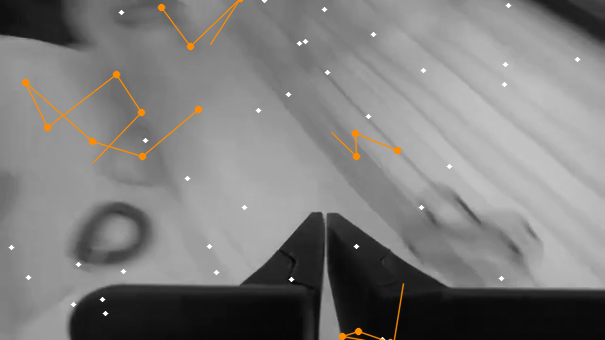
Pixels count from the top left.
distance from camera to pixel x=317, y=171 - 24.1 centimeters
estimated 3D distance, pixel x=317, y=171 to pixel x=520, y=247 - 15.1 centimeters
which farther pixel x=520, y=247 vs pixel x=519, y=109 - Pixel x=519, y=109
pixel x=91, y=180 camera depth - 24.8 centimeters
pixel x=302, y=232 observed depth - 8.7 centimeters
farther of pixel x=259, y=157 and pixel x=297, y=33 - Pixel x=297, y=33
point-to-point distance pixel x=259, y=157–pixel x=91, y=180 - 13.9 centimeters
